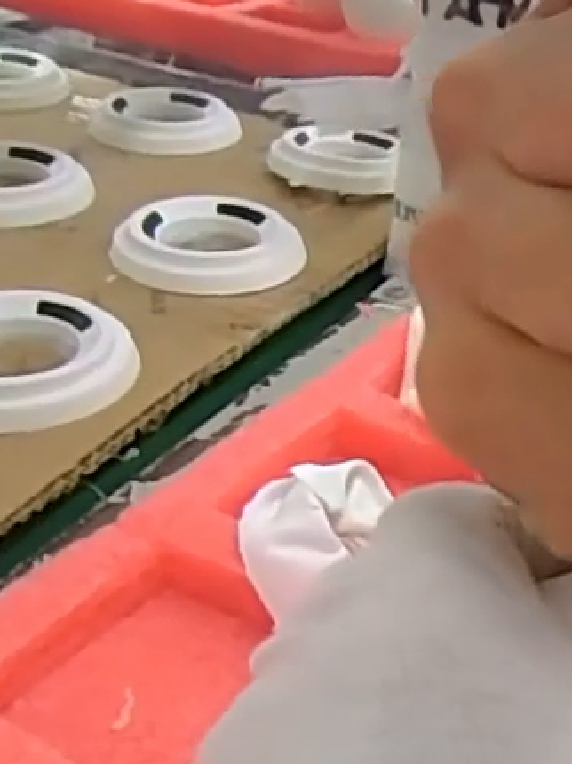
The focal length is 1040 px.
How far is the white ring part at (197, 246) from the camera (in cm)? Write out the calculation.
Opposite edges: (109, 248), (306, 248)
True span ≈ 7.5 cm
Apparent span = 306 − 109 = 197 px
Depth = focal length × true span ÷ apparent span = 1040 × 7.5 ÷ 197 = 39.6 cm
